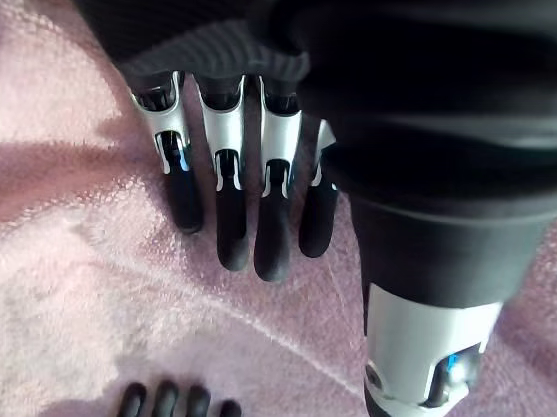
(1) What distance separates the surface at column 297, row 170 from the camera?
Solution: 13.5 cm.
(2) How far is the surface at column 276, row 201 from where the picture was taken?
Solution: 13.9 cm.
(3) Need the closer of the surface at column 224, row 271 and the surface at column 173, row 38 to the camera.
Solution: The surface at column 173, row 38.
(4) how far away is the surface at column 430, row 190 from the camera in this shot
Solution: 5.1 cm.
